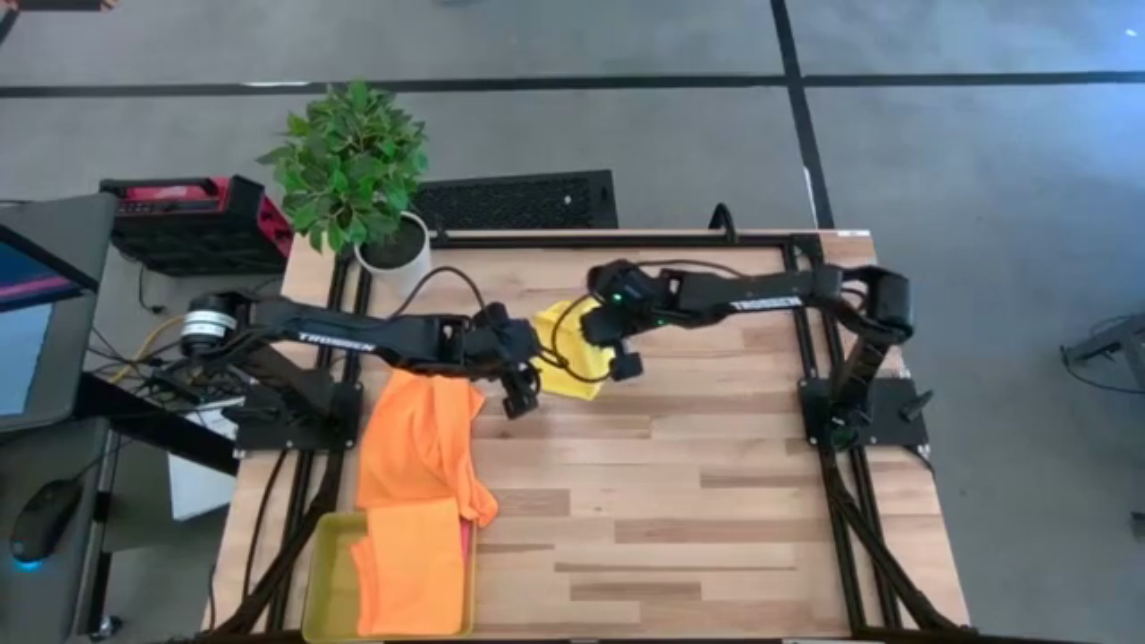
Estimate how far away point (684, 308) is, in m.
0.80
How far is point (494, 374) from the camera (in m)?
0.87
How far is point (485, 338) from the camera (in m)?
0.75
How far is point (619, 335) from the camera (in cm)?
90.8
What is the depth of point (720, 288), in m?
0.79
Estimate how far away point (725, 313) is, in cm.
79.7
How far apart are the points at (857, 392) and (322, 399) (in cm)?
83.4
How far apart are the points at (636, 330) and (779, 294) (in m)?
0.24
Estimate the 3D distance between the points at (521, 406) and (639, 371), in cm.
21.4
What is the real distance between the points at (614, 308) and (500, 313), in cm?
18.3
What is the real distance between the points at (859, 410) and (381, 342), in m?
0.74
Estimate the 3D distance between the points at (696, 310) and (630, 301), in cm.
9.9
